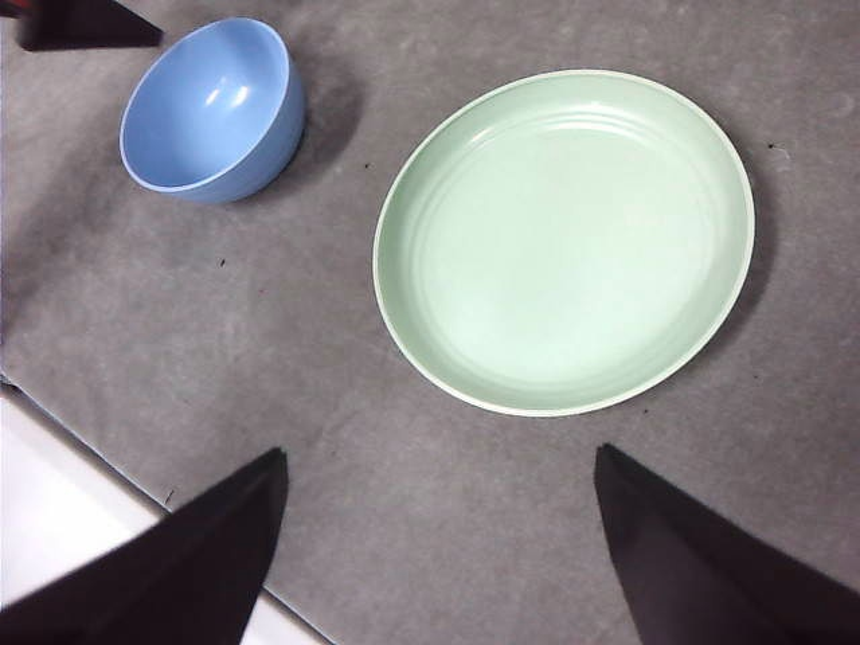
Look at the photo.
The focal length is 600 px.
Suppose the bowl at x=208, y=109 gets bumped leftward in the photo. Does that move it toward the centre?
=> no
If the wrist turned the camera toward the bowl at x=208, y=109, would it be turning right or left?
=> left
